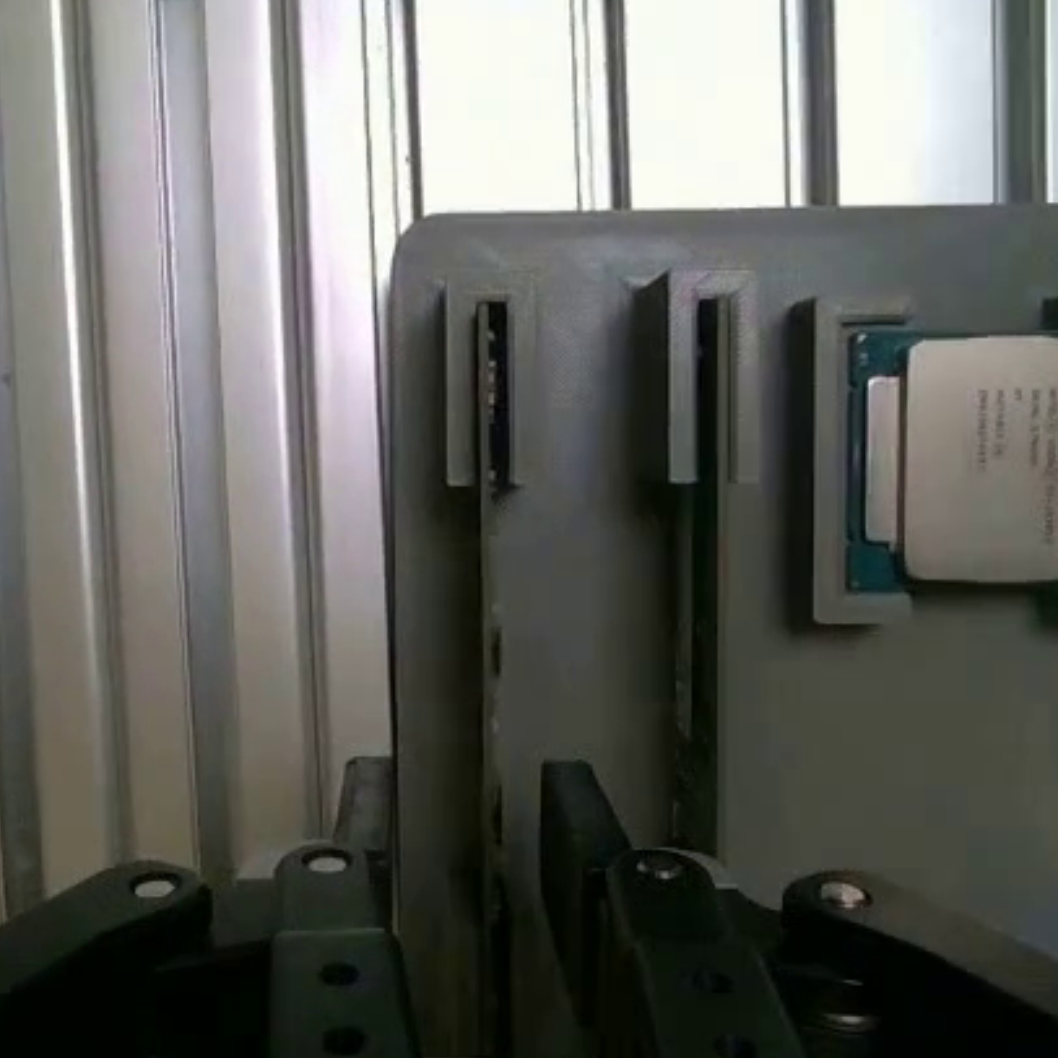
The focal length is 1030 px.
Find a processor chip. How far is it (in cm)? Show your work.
Location: (1012, 482)
Edges: (1011, 336), (1011, 583)
Span in the image = 583 - 336 = 247 px
Physical span ≈ 4.2 cm
Depth = focal length · physical span / span in the image = 1030 · 4.2 / 247 = 17.5 cm
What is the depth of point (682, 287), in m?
0.167
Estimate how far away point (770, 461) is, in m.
0.188
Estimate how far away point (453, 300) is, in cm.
17.1
